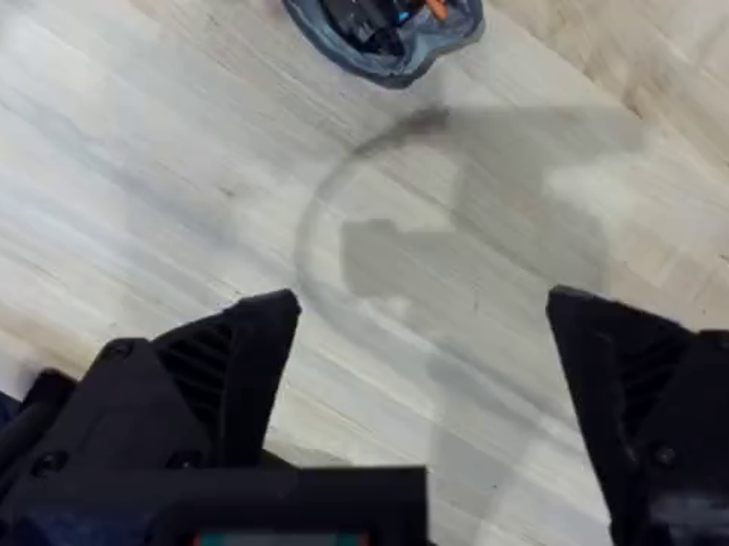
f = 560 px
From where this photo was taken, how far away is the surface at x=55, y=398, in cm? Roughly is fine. 45 centimetres
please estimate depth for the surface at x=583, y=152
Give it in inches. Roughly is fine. 15 inches
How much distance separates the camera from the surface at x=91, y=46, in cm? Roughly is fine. 40 centimetres
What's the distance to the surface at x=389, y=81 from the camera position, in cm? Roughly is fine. 35 centimetres
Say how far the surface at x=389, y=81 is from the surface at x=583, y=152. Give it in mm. 151 millimetres
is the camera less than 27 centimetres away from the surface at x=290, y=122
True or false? false
